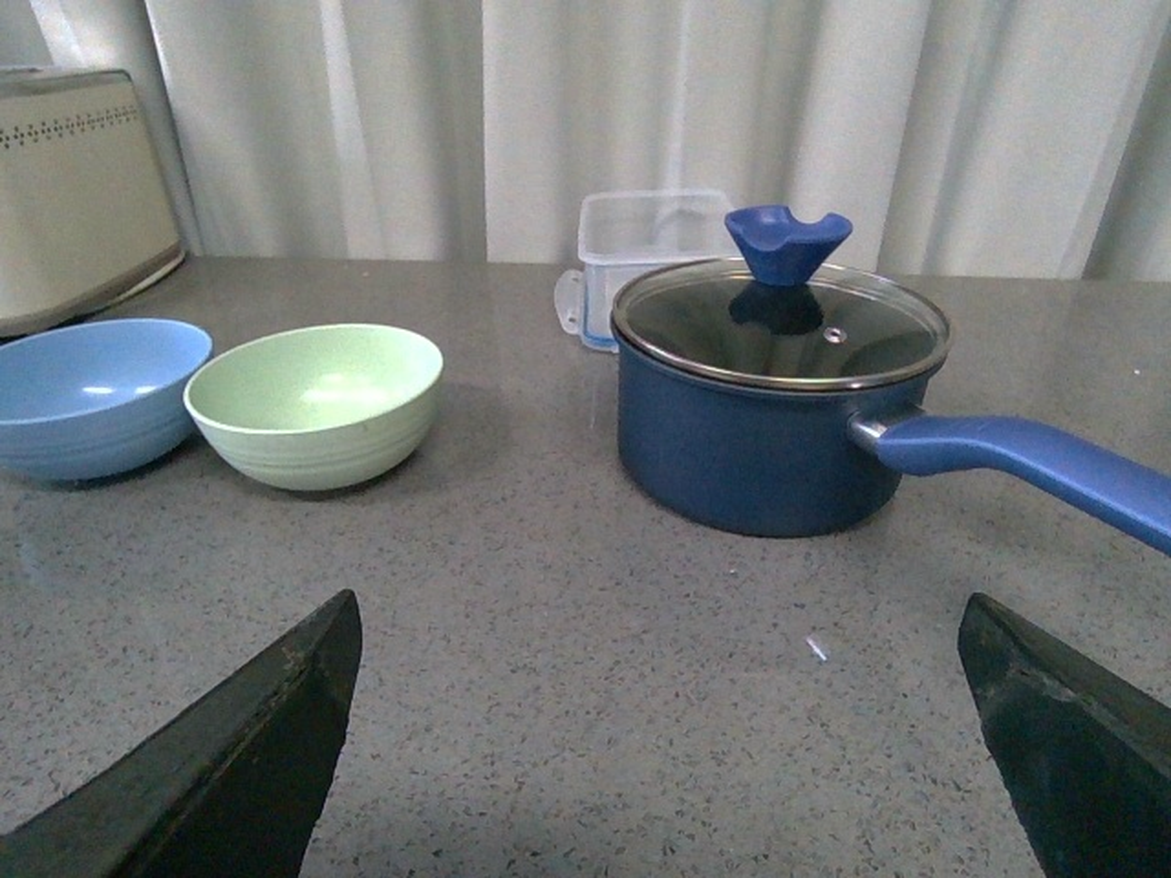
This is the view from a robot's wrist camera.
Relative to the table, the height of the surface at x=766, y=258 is 12.4 centimetres.
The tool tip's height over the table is 15.3 centimetres.
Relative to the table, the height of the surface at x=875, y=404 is 7.8 centimetres.
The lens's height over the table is 22.4 centimetres.
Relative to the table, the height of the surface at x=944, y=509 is 0.0 centimetres.
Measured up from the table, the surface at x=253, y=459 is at 3.8 centimetres.
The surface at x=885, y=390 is 8.5 centimetres above the table.
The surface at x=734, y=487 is 3.1 centimetres above the table.
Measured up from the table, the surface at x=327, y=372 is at 3.1 centimetres.
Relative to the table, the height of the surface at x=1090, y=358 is 0.0 centimetres.
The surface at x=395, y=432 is 4.0 centimetres above the table.
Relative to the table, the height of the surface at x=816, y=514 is 1.7 centimetres.
